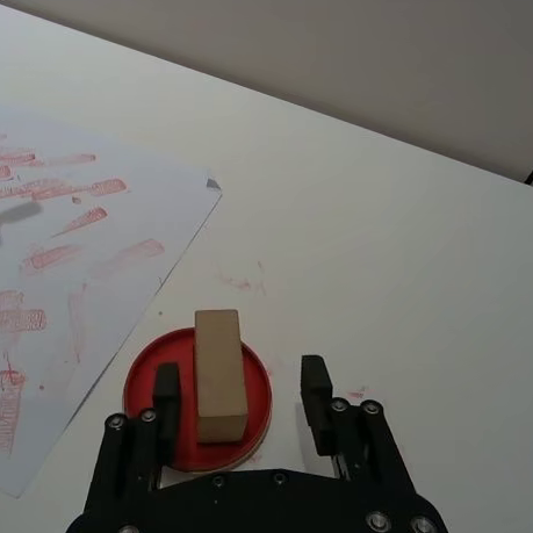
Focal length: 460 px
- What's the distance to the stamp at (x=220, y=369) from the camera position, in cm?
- 17.7 cm
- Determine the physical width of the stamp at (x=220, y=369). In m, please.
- 0.018 m
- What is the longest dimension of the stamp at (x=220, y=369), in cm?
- 5.3 cm
